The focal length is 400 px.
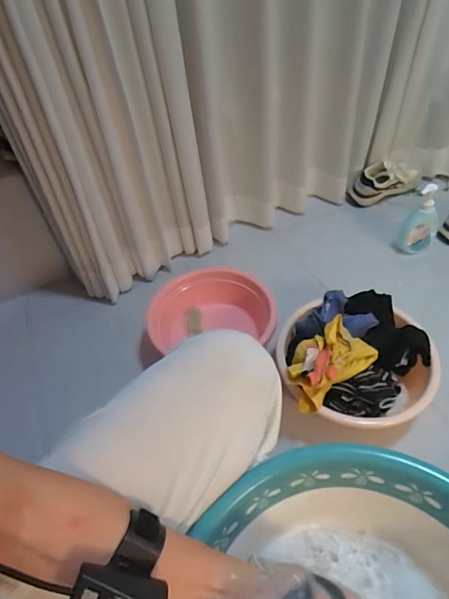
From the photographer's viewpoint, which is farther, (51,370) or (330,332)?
(51,370)

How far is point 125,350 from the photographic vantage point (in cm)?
114.0

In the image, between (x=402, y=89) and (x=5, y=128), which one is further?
(x=402, y=89)

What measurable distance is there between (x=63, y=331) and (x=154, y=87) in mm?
699

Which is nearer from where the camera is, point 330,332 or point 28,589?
point 28,589

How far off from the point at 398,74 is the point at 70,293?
127.4 centimetres

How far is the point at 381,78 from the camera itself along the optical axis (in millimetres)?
1348

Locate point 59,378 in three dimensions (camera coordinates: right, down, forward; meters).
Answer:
(-0.470, 0.225, 1.142)

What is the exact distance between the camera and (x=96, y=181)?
3.375ft

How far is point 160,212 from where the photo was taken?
1132mm

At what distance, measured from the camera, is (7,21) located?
695mm

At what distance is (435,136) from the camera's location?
1374mm

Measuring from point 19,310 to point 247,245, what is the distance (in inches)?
27.88

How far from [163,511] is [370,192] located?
1.23m

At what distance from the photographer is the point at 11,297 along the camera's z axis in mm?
1160

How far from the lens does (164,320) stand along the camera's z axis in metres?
1.10

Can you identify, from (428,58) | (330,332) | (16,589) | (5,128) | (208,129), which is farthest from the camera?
(428,58)

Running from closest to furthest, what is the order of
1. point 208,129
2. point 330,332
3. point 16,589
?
1. point 16,589
2. point 330,332
3. point 208,129

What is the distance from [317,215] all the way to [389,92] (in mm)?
467

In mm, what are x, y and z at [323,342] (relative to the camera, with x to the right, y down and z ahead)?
(191, 82, 770)

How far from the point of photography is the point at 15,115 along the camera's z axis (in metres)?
0.84

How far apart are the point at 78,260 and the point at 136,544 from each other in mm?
904

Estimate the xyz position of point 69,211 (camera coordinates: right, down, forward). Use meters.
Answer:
(-0.402, -0.227, 1.039)
